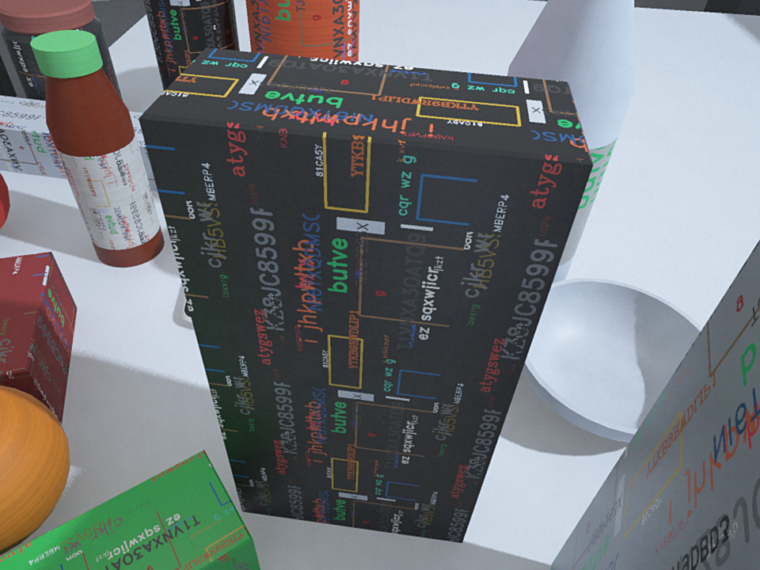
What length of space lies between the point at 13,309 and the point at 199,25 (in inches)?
9.93

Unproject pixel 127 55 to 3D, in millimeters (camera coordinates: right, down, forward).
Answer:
(-273, -248, 609)

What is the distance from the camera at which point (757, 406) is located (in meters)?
0.097

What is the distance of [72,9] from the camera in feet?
1.402

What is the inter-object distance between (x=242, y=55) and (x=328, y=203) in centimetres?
5.1

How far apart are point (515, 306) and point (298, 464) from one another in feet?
0.372

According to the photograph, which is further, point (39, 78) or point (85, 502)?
point (39, 78)

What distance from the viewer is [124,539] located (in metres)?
0.201

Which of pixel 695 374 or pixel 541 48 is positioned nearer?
pixel 695 374

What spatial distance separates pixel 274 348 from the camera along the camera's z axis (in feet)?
0.552

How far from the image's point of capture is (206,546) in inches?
7.90

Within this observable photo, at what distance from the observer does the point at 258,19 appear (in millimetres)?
413

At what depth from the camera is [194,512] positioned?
0.209m

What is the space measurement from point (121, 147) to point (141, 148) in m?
0.092

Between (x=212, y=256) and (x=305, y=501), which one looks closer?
(x=212, y=256)

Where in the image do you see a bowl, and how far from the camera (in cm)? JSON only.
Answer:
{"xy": [606, 353], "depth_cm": 32.0}

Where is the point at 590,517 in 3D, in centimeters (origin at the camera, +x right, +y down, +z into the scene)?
(7.2, 8.0, 19.3)

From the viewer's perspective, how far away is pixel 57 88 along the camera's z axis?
0.287 m
